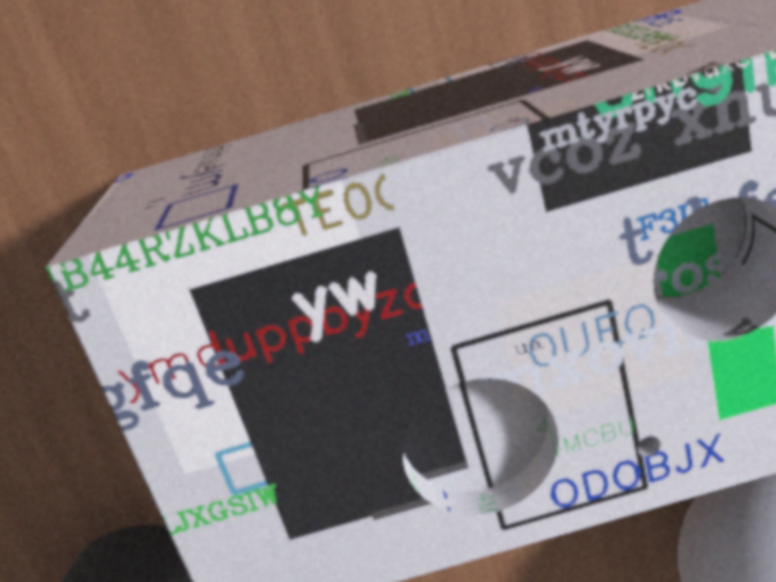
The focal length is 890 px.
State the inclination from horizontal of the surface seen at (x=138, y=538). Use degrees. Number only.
83
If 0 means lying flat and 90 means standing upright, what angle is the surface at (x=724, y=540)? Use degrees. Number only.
77
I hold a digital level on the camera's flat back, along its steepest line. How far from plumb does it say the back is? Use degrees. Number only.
68
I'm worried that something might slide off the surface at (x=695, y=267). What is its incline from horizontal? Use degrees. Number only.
0
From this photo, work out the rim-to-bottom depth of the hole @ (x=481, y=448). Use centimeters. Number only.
0.8
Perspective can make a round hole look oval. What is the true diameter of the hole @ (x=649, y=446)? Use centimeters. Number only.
0.4
